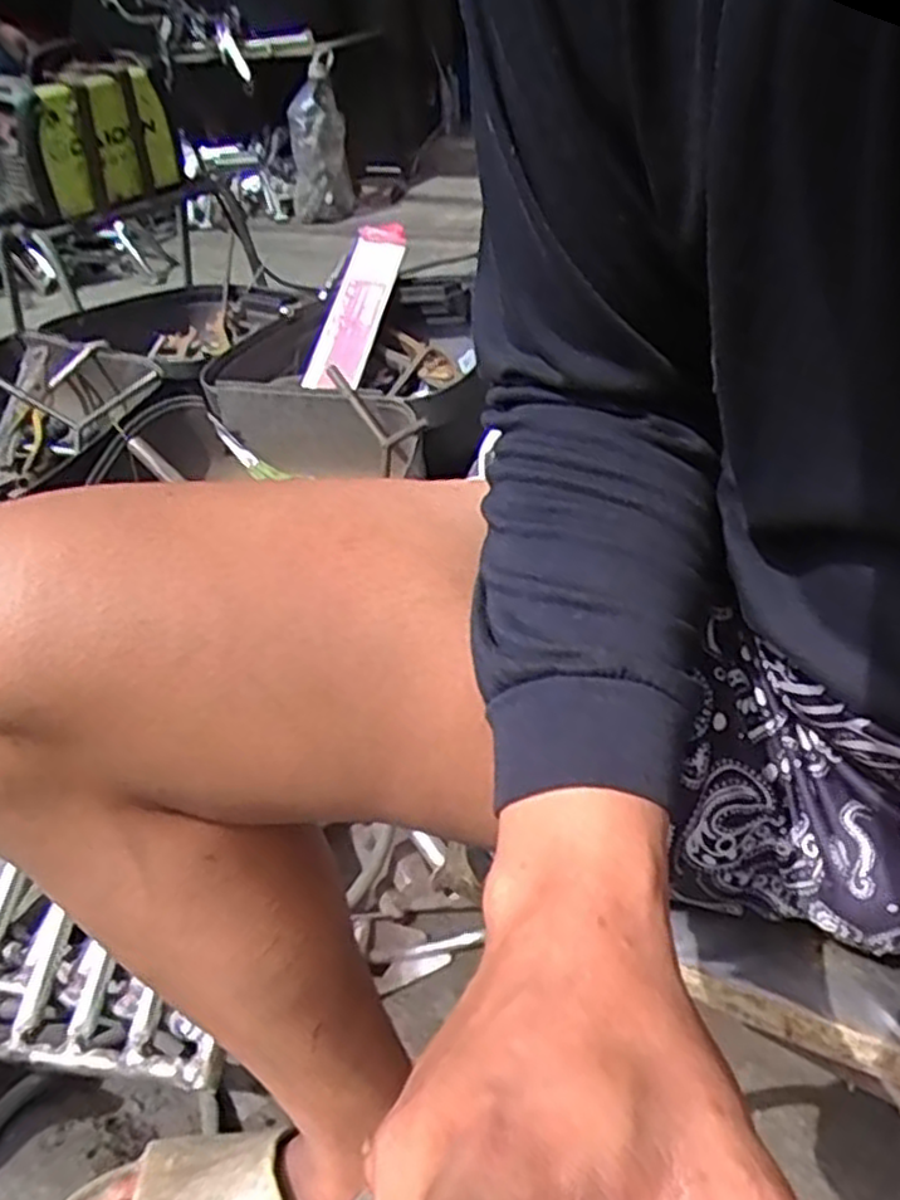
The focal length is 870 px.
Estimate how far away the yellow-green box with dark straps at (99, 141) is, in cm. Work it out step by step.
Edge pixels: (74, 70), (116, 206)
Physical size ≈ 23.9 cm
Apparent size = sqrt((116 - 74)^2 + (206 - 70)^2) = 142 px
Distance from the camera = focal length * physical size / apparent size = 870 * 23.9 / 142 = 146.4 cm
